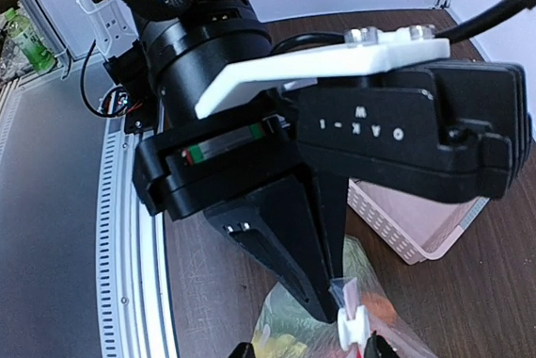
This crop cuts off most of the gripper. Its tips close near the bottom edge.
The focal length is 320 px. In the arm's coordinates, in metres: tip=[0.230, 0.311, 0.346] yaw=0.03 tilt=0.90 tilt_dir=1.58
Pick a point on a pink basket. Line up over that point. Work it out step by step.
Pink basket: at (420, 228)
Spot straight below the gripper: (305, 341)
Offset right in the image ≈ 0.174 m
Offset up in the image ≈ 0.153 m
Image right, in the arm's axes = (cos(yaw), sin(yaw)) = (cos(0.03), sin(0.03)) = (1.000, 0.030)
Image up, in the arm's axes = (-sin(yaw), cos(yaw)) = (-0.030, 1.000)
Move = offset right · image right + offset up · image up = 0.174 · (1.000, 0.030) + 0.153 · (-0.030, 1.000) = (0.169, 0.158) m
New position = tip + move = (0.230, 0.311) + (0.169, 0.158) = (0.399, 0.469) m
Distance to move = √(0.169² + 0.158²) = 0.231 m
Already lined up (within 0.02 m)? 0.231 ≥ 0.02, so no
